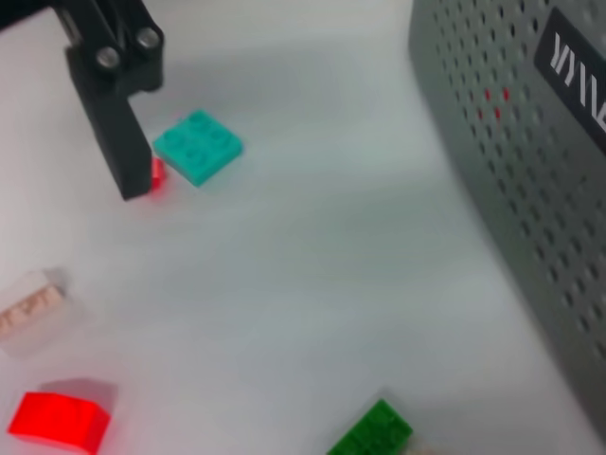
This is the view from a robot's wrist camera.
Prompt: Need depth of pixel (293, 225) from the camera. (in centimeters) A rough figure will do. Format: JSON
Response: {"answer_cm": 26}

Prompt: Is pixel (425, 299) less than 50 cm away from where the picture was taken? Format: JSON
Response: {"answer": true}

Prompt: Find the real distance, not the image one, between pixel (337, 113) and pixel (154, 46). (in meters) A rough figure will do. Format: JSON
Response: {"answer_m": 0.16}

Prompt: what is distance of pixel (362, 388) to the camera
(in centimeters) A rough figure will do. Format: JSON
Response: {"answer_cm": 22}

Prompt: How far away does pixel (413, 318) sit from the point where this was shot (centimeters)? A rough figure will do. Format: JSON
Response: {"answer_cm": 24}

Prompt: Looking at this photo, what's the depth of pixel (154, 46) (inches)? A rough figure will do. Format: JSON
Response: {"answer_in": 6}

